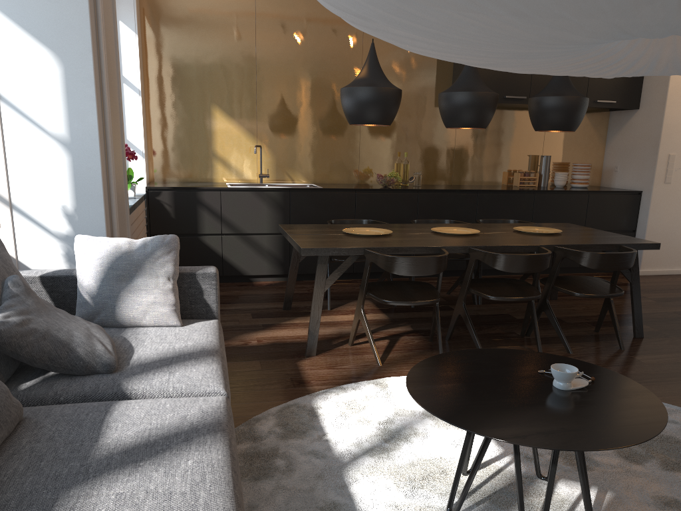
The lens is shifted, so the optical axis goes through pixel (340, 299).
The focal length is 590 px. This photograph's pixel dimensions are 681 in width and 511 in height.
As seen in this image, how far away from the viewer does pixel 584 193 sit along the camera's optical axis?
20.2 ft

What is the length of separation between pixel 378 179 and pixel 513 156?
180 centimetres

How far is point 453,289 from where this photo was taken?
5231mm

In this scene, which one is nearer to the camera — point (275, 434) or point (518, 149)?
point (275, 434)

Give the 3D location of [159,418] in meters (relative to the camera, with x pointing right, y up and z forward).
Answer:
(-0.56, -0.37, 1.83)

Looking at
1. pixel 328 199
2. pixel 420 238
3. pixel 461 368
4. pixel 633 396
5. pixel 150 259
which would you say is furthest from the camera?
pixel 328 199

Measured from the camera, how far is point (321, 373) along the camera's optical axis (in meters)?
3.39

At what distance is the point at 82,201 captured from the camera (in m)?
3.08

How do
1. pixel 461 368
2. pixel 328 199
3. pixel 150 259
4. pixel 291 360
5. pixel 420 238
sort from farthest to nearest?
pixel 328 199 → pixel 420 238 → pixel 291 360 → pixel 150 259 → pixel 461 368

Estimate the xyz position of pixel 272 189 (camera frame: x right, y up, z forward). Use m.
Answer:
(-0.62, 1.01, 5.42)

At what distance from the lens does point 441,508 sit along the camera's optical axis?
2127 mm

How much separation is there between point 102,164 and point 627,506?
9.47ft

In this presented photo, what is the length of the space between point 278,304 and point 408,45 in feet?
12.0

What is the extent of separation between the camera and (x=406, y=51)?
19.8ft

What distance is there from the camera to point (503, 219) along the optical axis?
5304 mm

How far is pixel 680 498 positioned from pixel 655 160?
4.85 metres

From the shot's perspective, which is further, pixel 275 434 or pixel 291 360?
pixel 291 360

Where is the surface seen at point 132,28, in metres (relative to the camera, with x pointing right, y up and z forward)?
(-1.77, 2.31, 5.02)

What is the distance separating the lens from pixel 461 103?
3.91 m

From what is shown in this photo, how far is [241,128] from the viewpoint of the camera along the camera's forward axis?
5.87m

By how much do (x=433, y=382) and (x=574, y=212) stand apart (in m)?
4.76

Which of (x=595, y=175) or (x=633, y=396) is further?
(x=595, y=175)

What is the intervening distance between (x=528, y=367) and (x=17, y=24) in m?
2.82
